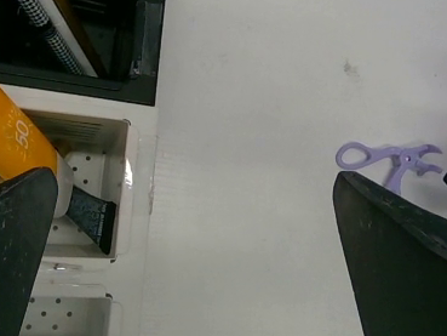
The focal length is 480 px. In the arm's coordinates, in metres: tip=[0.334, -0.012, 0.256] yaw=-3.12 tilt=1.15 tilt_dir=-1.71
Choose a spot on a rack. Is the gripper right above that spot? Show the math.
Rack: pixel (142, 192)
Going straight down, the gripper lands at: (131, 202)
Gap right in the picture ~ 0.005 m
Gap up in the picture ~ 0.006 m
Picture right, in the arm's axes = (cos(yaw), sin(yaw)) = (cos(-3.12), sin(-3.12)) = (-1.000, -0.022)
Picture up, in the arm's axes = (-sin(yaw), cos(yaw)) = (0.022, -1.000)
Move = gap right * picture right + gap up * picture up = 0.005 * (-1.000, -0.022) + 0.006 * (0.022, -1.000) = (-0.005, -0.006) m
Goal = tip + move = (0.334, -0.012) + (-0.005, -0.006) = (0.329, -0.018) m
Distance to move = sqrt((-0.005)**2 + (-0.006)**2) = 0.008 m
Lined up (within 0.02 m)? 0.008 < 0.02, so yes
